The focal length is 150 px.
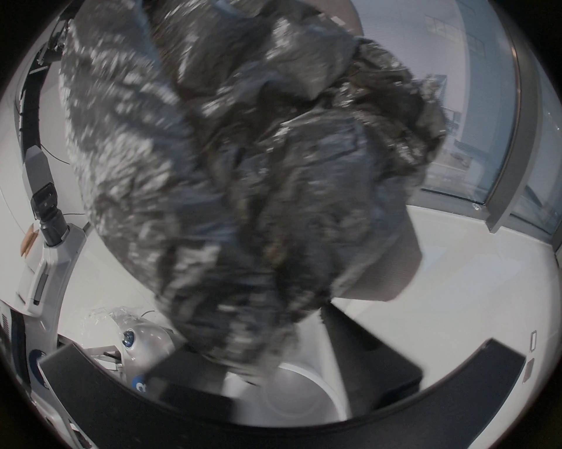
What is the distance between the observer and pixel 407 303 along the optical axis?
37.7cm

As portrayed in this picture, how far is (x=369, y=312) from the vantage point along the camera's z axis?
401 mm

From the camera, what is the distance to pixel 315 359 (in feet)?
1.126

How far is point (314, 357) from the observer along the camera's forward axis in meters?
0.346

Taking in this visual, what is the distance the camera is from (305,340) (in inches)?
15.22

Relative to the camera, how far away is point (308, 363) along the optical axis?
339mm

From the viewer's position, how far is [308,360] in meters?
0.346

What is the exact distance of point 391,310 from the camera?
0.382 metres
